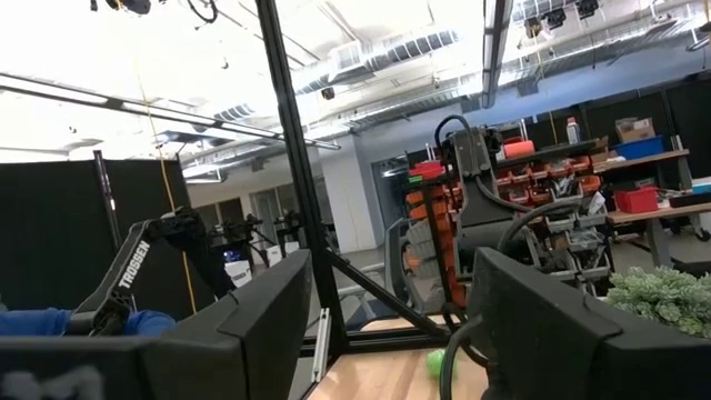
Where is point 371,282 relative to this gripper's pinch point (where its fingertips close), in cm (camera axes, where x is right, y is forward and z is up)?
(2.1, 63.7, -14.8)

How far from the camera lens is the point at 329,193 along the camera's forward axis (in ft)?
17.65

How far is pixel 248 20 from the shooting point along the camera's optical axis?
3247 millimetres

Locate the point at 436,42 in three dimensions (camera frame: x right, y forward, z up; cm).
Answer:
(82.6, 373.0, 165.6)

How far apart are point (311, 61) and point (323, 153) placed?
1701 millimetres

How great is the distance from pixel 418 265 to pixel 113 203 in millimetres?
2113

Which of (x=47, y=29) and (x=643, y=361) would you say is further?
(x=47, y=29)

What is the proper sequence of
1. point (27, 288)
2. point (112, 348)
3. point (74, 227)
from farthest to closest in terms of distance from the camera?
point (74, 227) > point (27, 288) > point (112, 348)

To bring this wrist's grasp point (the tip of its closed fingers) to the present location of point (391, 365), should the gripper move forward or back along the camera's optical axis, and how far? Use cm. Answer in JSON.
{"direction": "forward", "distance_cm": 57.0}

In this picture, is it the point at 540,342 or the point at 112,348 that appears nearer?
the point at 112,348

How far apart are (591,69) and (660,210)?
307.3 cm

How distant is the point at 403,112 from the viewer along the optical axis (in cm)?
511.3

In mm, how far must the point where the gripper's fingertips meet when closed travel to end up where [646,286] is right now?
512

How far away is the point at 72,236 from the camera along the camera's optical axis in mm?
1942

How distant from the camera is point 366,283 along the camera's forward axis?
2.451 ft

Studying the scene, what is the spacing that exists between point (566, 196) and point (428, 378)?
1.78m

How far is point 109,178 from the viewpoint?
2.17m

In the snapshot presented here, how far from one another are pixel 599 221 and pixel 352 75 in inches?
113.33

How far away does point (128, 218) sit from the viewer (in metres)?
2.21

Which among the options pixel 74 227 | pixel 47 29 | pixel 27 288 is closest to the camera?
pixel 27 288

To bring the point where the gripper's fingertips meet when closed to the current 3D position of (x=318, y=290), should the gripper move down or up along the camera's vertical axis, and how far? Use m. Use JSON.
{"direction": "down", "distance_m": 0.173}

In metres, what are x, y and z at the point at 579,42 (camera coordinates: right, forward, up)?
(2.450, 3.928, 1.753)

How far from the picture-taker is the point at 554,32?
3.87m

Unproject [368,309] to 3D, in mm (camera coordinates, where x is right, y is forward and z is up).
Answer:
(73, 2232, -664)

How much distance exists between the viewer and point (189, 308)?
7.931ft

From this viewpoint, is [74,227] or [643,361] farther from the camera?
[74,227]

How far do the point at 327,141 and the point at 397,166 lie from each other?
111.4 centimetres
